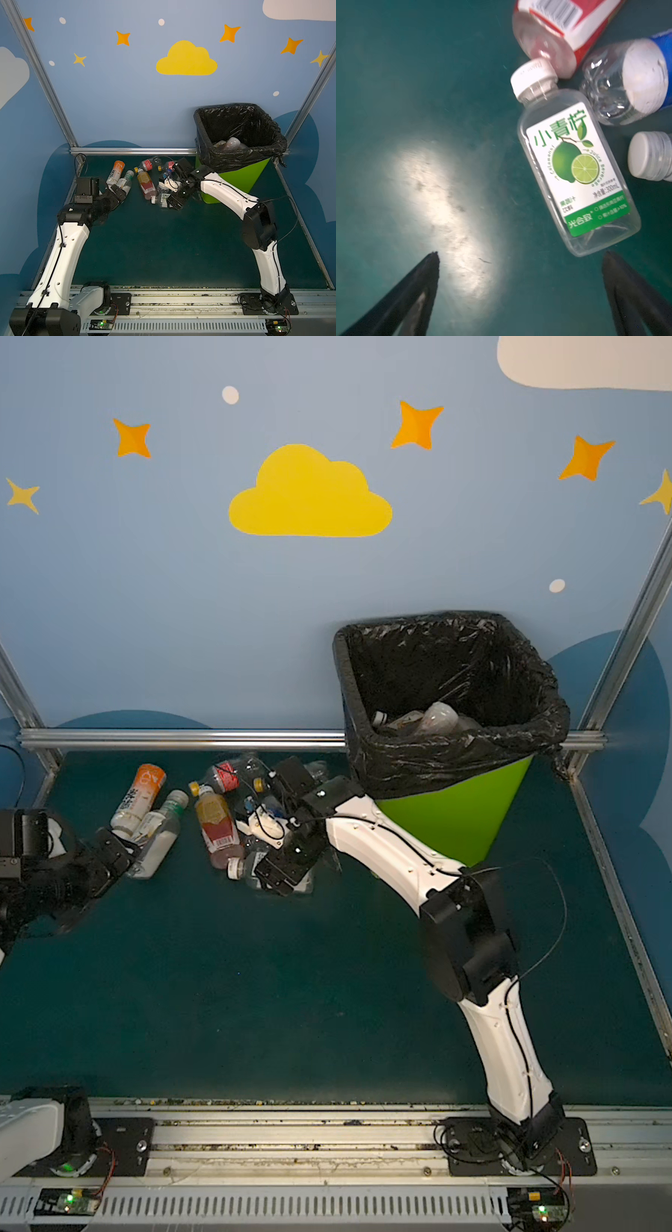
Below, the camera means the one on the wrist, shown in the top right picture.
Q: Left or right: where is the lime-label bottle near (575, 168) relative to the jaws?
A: I'd say right.
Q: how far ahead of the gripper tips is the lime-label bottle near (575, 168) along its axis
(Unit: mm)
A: Around 70 mm forward.
